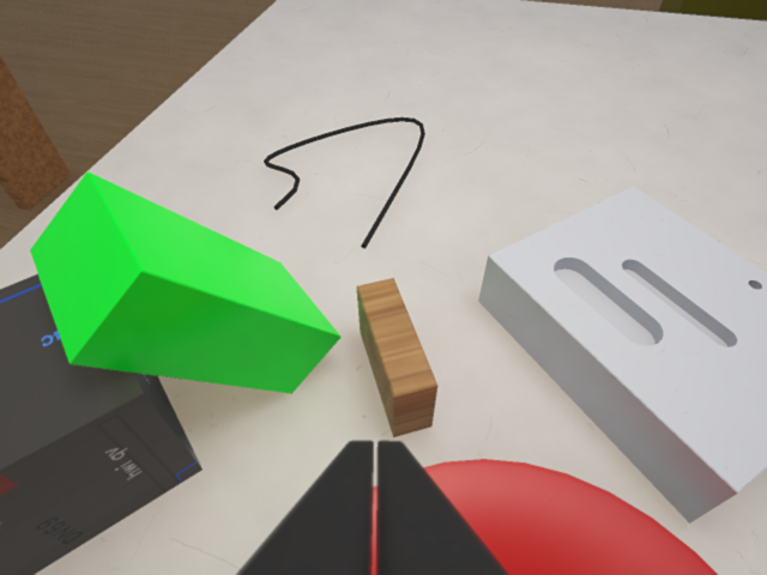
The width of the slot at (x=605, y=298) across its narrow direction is 0.8 in.
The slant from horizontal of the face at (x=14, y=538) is 90 deg.
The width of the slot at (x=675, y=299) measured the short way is 0.5 in.
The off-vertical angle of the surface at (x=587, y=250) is 90 deg.
